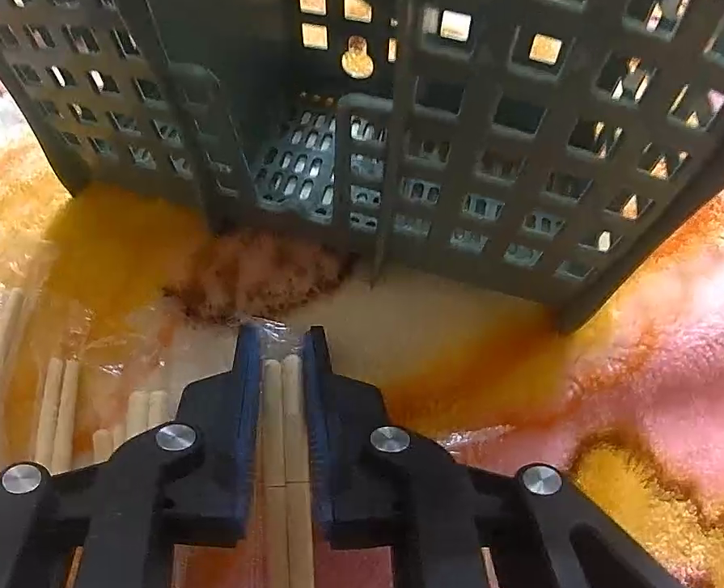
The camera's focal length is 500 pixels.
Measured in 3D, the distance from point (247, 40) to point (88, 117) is 50 millimetres.
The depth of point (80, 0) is 72 millimetres.
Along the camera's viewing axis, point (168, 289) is 135 millimetres out.
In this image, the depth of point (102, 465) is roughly 70 millimetres.
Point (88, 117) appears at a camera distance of 115 millimetres.
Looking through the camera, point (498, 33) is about 61 millimetres away.
